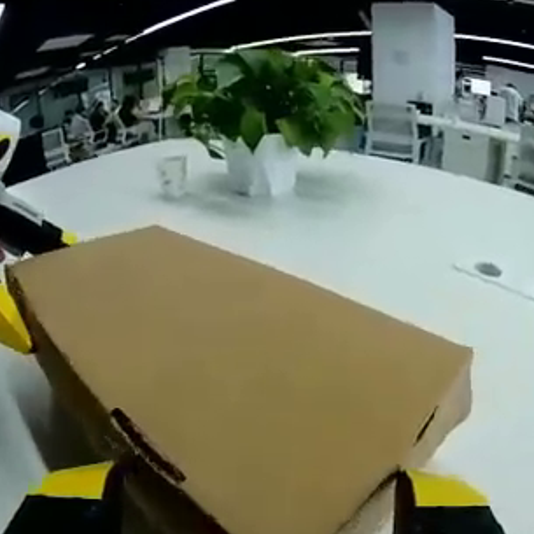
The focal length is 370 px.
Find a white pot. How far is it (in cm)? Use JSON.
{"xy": [259, 172], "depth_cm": 68.3}
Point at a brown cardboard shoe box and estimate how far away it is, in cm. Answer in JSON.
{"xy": [270, 400], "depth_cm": 12.1}
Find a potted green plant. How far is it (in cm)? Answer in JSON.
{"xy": [270, 105], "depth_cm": 57.5}
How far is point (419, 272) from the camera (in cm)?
43.1
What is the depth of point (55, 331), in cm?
15.6
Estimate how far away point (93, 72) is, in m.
5.156
